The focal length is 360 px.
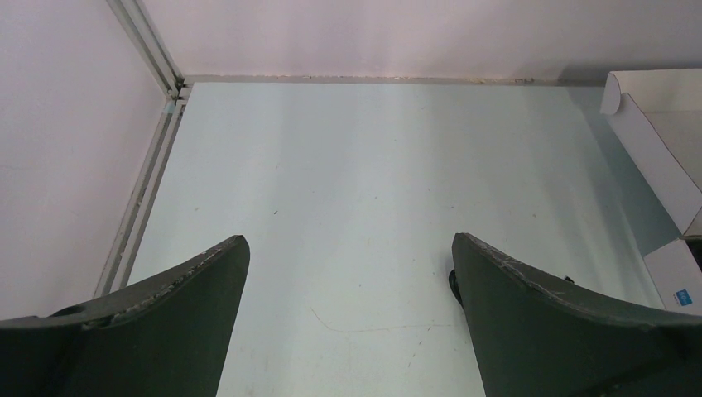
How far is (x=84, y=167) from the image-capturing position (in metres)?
0.45

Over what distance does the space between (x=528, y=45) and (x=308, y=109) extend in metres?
0.36

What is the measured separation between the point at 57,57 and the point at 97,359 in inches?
19.39

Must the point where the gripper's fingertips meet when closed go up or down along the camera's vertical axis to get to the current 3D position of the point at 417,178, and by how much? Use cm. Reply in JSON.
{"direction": "up", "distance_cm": 4.8}

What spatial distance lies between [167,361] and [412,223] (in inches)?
15.98

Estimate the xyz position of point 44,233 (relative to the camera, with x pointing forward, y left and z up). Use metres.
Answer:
(0.398, 0.349, -0.039)

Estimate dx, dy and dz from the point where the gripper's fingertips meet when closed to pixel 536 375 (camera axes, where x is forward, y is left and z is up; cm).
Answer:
(-6.7, -4.4, -2.2)

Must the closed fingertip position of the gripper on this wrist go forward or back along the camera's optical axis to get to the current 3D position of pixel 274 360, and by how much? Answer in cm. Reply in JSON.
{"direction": "forward", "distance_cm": 24.0}

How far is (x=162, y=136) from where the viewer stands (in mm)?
582

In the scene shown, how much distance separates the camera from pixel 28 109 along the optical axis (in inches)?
14.72

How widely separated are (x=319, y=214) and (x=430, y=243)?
150 millimetres

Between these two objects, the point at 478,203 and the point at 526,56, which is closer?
the point at 478,203

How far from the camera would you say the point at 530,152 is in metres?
0.53

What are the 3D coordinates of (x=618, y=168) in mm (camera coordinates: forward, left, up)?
(518, -390, 45)

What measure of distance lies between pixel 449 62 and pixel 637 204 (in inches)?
13.68

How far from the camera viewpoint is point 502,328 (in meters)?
0.10

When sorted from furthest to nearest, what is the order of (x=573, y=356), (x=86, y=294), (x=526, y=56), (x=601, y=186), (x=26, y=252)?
(x=526, y=56)
(x=601, y=186)
(x=86, y=294)
(x=26, y=252)
(x=573, y=356)

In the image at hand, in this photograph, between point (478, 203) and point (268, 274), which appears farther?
point (478, 203)

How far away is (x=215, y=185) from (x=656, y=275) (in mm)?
577

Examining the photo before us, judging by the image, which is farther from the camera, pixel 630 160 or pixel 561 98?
pixel 561 98

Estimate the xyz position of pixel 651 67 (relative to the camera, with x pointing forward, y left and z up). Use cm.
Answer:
(59.4, -50.1, 22.2)

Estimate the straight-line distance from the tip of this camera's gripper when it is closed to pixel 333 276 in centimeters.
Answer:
29.8

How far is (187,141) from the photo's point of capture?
541 mm

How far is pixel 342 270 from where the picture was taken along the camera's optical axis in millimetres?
441

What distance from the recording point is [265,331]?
1.327ft

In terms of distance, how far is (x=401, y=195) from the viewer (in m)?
0.49

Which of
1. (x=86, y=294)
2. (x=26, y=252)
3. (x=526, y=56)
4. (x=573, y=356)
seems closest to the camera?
(x=573, y=356)
